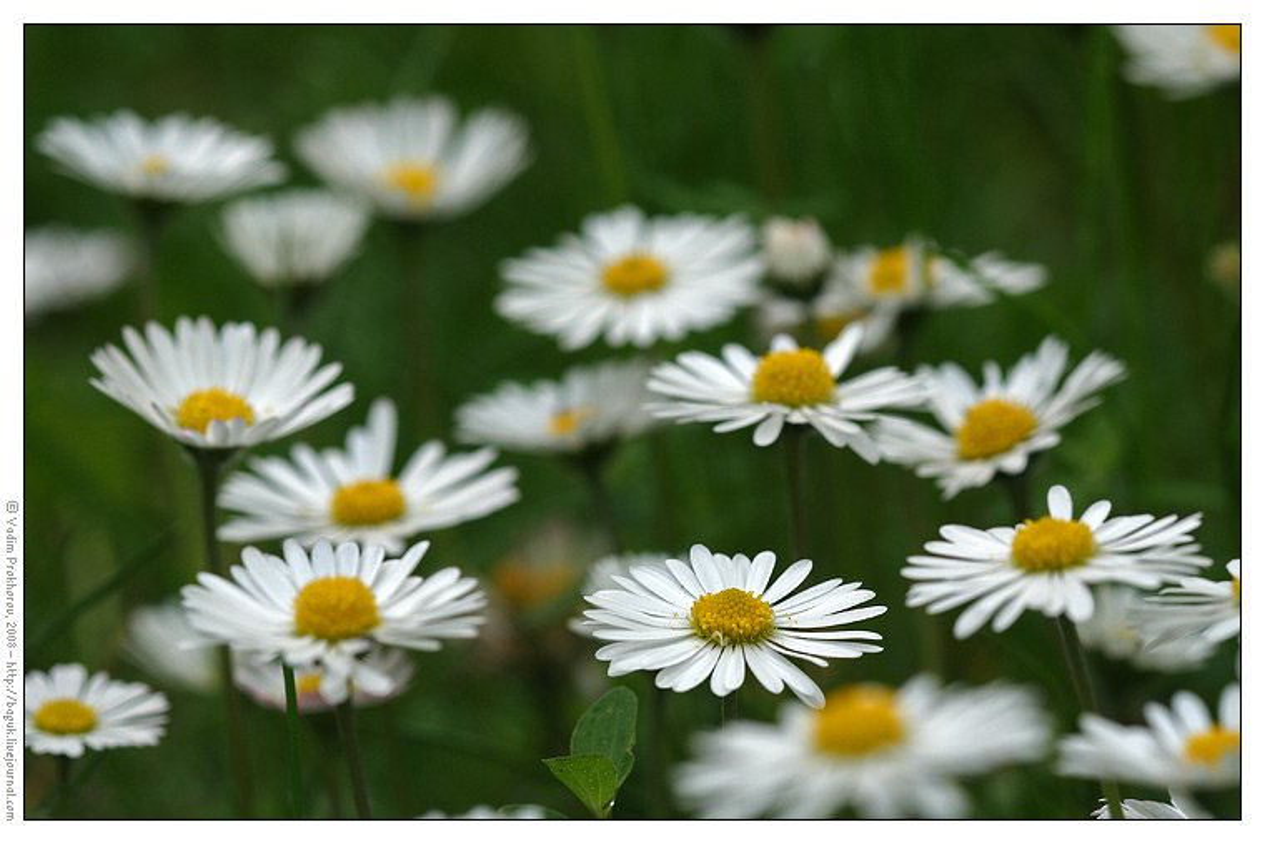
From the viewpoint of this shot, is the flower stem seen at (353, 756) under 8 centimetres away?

nope

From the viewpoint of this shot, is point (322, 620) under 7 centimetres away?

nope

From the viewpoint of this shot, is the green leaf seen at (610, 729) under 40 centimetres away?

yep

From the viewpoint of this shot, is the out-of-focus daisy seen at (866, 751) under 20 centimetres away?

yep

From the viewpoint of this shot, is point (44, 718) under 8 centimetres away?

nope

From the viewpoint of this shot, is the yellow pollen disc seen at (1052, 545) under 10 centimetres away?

nope

